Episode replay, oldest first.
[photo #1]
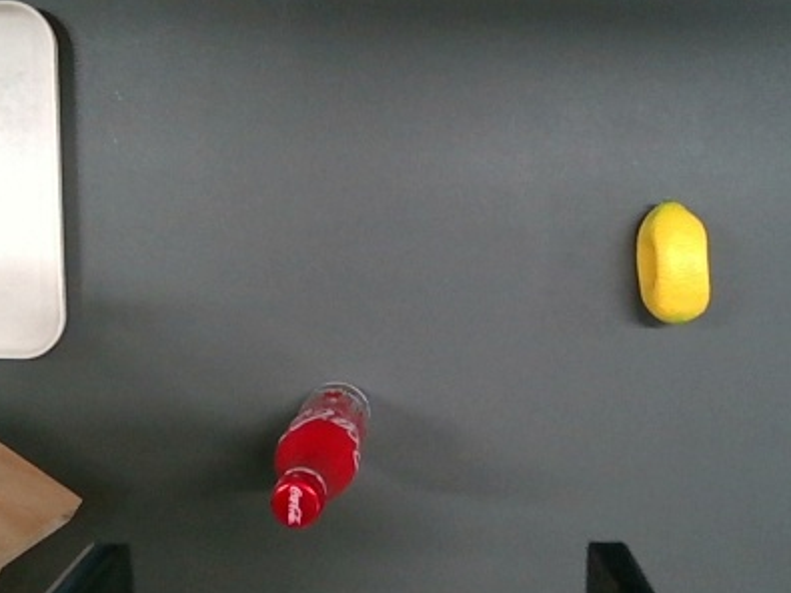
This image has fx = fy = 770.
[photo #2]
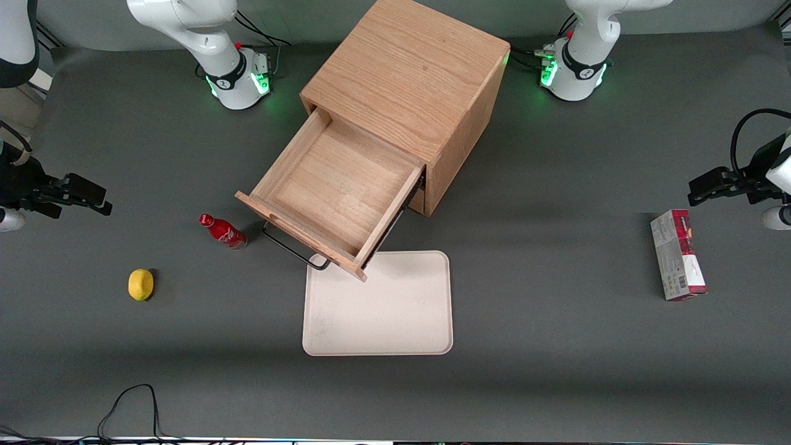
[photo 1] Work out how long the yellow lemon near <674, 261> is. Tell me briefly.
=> Around 3.4 in long.
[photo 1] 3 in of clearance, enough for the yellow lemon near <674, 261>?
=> yes
